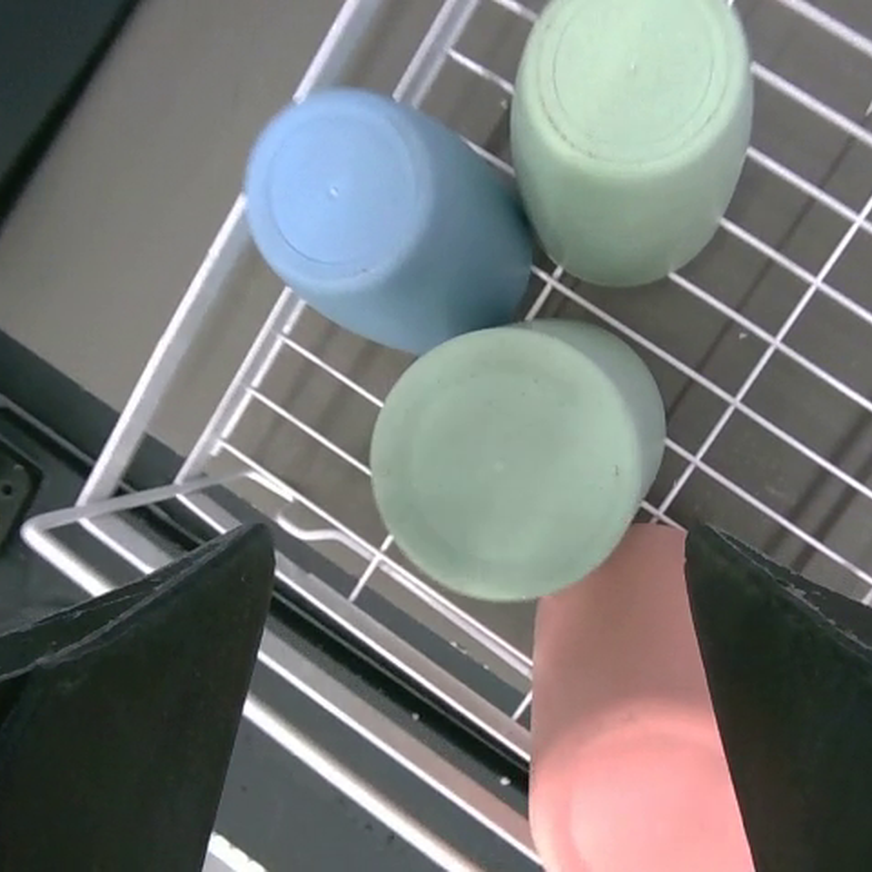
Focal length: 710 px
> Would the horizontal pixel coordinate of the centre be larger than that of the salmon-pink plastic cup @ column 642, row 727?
no
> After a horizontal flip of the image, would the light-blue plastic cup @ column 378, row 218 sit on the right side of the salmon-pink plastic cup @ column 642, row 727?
yes
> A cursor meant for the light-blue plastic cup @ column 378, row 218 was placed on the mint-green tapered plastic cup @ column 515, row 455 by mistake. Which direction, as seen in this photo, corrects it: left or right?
left
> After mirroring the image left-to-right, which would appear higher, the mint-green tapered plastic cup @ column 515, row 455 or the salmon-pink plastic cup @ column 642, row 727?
the mint-green tapered plastic cup
